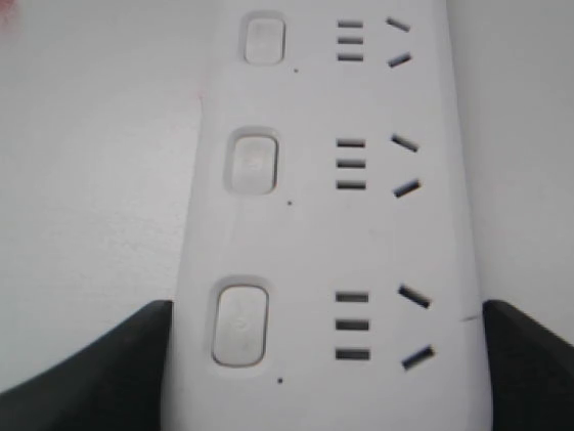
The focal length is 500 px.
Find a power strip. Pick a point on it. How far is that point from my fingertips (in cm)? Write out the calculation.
Where the fingertips would meet: at (332, 357), depth ~ 12.0 cm
Power strip: at (325, 369), depth ~ 10.7 cm
Forward = object depth - fingertip depth = 10.7 - 12.0 = -1.3 cm
Right of the fingertips ~ -0.2 cm
Down from the fingertips ~ -0.1 cm
Straight-line distance = sqrt(forward**2 + right**2 + down**2) = sqrt((-1.3)**2 + (-0.2)**2 + (-0.1)**2) = 1.3 cm
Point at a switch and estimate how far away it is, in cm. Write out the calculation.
Pixel: (241, 314)
Opposite edges: (237, 365), (244, 285)
Span in the image = sqrt((244 - 237)**2 + (365 - 285)**2) = 80 px
Physical span ~ 1.7 cm
Depth = focal length * physical span / span in the image = 500 * 1.7 / 80 = 10.6 cm
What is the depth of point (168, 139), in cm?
16.8
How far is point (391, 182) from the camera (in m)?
0.127
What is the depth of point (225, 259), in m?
0.117
